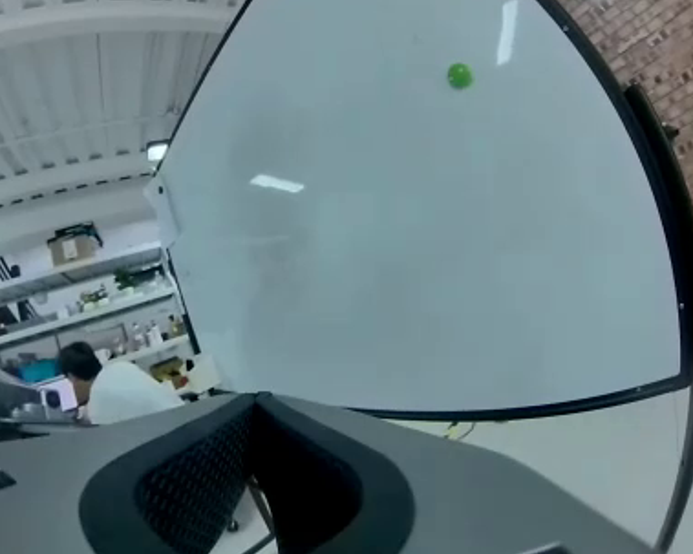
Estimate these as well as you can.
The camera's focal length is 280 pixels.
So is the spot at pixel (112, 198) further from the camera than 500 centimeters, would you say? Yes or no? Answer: No.
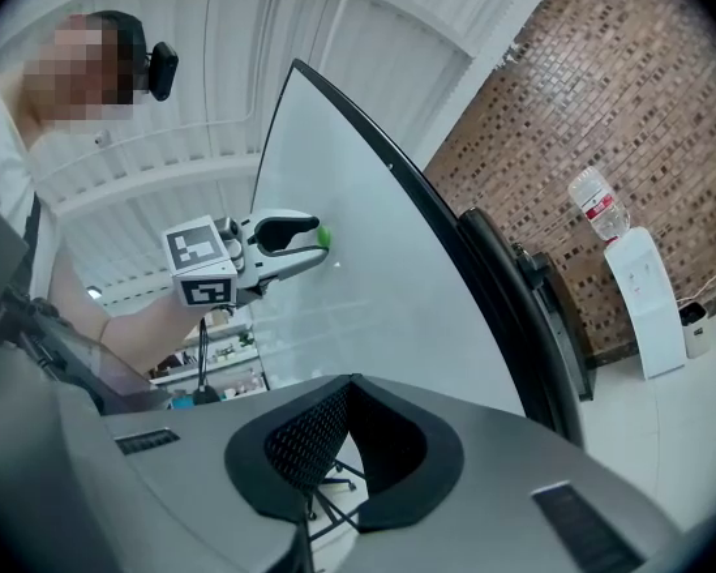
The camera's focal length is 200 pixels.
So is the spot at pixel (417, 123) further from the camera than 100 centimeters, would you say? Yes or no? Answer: Yes.
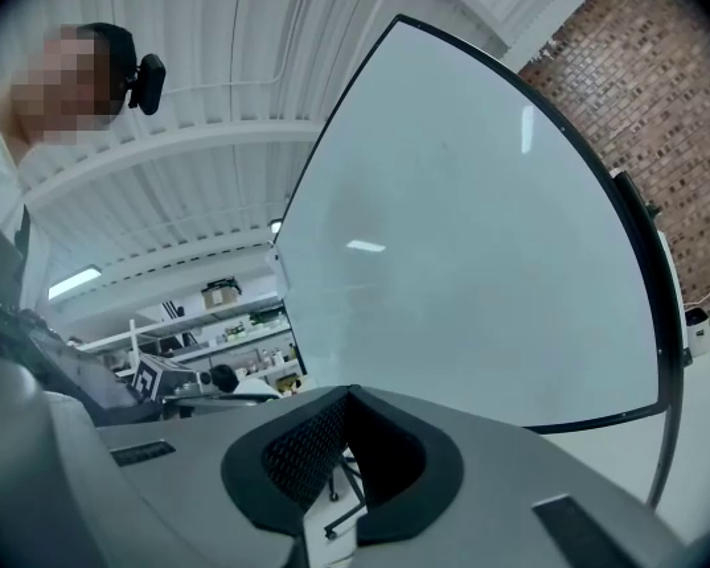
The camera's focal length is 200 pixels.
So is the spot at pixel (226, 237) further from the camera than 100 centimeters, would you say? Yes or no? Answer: Yes.
